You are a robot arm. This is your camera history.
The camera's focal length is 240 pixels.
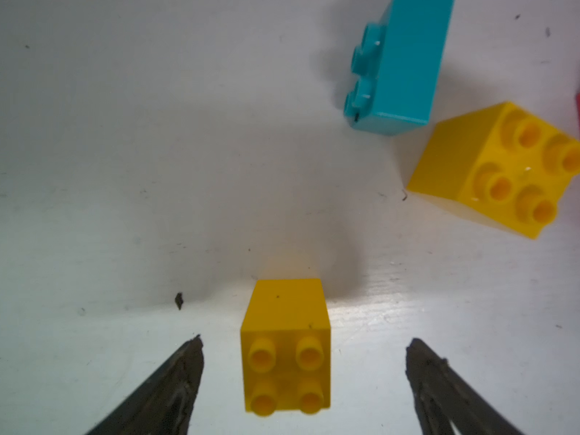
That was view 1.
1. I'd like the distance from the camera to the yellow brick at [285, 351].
8.5 centimeters or so.
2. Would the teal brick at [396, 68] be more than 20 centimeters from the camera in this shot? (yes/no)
No.
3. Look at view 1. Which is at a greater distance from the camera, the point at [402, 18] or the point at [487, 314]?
That would be the point at [487, 314].
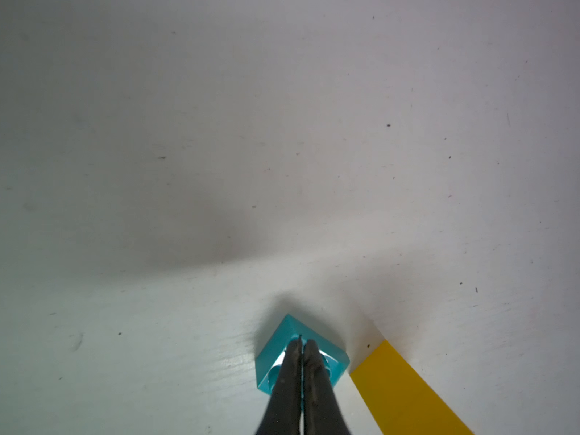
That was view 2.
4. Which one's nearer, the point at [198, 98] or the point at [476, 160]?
It looks like the point at [198, 98] is nearer.
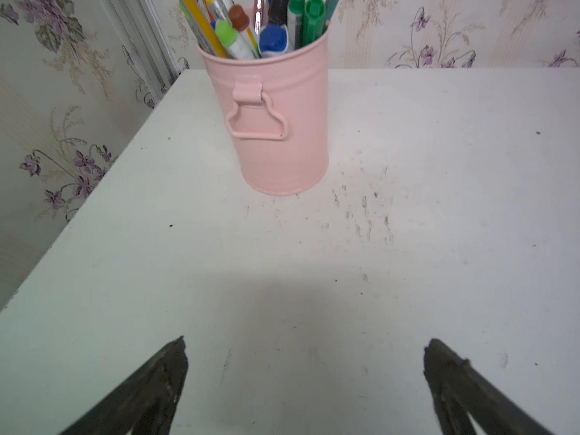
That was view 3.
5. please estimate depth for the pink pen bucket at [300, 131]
About 18.6 centimeters from the camera.
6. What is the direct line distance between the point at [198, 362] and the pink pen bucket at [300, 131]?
Approximately 16.7 centimeters.
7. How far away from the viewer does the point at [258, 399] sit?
15.0 centimeters.
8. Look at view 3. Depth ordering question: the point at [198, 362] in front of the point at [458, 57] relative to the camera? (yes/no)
Yes.
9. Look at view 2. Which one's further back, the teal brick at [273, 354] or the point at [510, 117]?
My answer is the point at [510, 117].
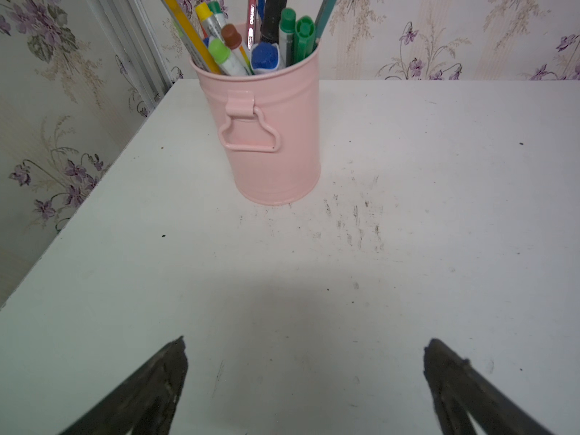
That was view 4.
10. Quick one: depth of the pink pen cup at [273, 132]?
17.3 centimeters, roughly.
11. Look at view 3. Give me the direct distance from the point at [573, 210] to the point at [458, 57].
They're about 26.9 centimeters apart.
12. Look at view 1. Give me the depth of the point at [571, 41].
It's roughly 9.7 centimeters from the lens.
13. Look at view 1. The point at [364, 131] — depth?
It's 10.8 centimeters away.
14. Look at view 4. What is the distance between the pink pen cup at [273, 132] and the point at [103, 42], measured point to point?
Best guess: 35.6 centimeters.
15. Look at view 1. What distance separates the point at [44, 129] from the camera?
The camera is 11.3 centimeters from the point at [44, 129].
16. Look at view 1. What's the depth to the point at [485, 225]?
The point at [485, 225] sits about 11.4 centimeters away.
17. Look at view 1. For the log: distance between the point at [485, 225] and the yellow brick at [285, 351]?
roughly 10.9 centimeters
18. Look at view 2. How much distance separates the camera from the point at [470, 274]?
Around 16.3 centimeters.
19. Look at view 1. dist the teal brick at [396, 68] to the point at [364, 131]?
About 3.3 centimeters apart.
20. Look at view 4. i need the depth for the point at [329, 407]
Close to 14.7 centimeters.
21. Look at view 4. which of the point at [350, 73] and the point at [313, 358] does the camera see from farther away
Farther: the point at [350, 73]
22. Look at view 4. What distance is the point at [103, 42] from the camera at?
It's 35.7 centimeters away.
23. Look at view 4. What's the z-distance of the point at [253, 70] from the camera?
That's 15.2 centimeters.
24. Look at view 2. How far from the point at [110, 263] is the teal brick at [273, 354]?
9.1 centimeters or so.
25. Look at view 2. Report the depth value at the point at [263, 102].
Looks like 12.6 centimeters.
